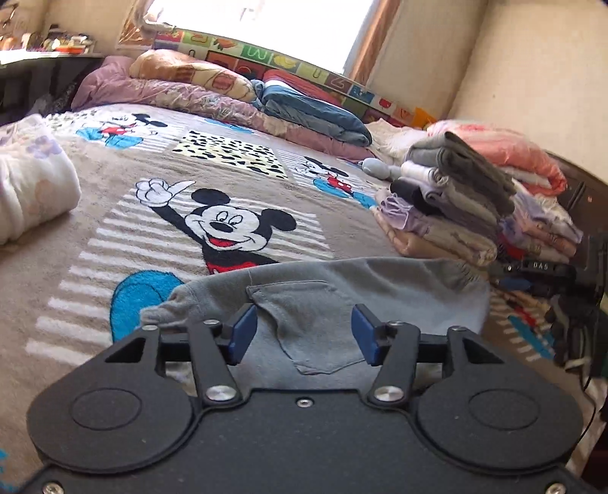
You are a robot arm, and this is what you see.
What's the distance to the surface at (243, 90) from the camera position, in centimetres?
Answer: Around 108.6 cm.
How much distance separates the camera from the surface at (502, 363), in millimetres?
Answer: Around 66 mm.
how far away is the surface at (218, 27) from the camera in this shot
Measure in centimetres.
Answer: Around 118.7 cm.
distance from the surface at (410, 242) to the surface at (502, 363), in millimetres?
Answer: Around 420 mm.
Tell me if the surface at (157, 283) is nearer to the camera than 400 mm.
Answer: Yes.
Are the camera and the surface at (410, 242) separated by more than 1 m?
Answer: No.
